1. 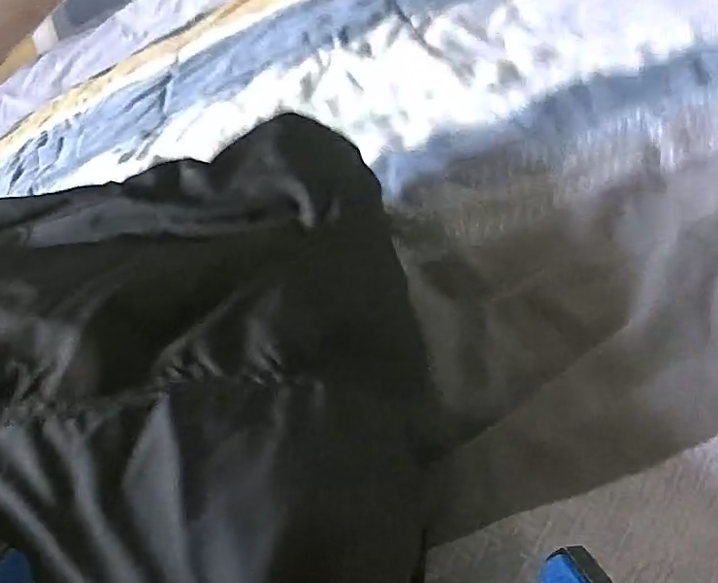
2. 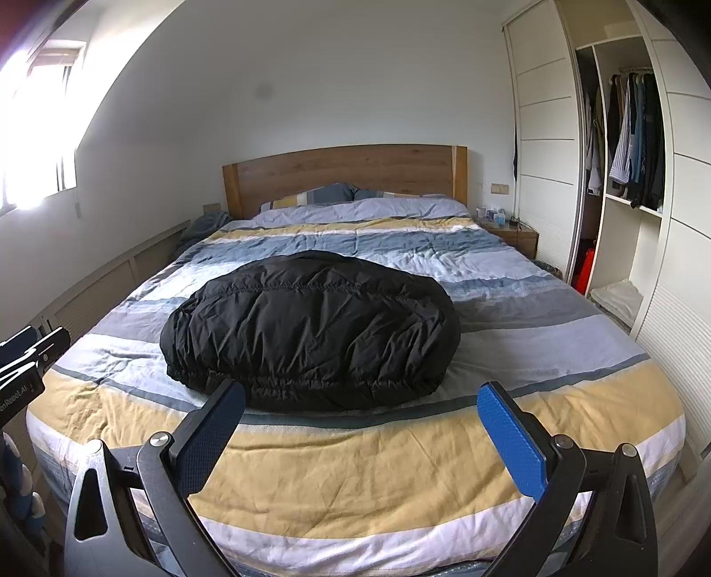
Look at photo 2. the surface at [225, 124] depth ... 62.4 in
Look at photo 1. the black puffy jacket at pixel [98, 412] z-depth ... 6.4 in
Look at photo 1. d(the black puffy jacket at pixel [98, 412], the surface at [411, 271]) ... 6.8 in
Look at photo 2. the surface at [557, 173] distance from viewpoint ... 52.0 in
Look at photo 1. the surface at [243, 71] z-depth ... 26.4 in
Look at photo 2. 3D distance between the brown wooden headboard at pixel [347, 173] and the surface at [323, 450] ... 72.1 in
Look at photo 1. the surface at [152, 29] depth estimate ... 44.0 in
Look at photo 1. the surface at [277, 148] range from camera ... 10.4 in
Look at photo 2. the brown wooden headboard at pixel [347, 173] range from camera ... 70.5 in
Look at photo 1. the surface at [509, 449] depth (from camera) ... 8.0 in
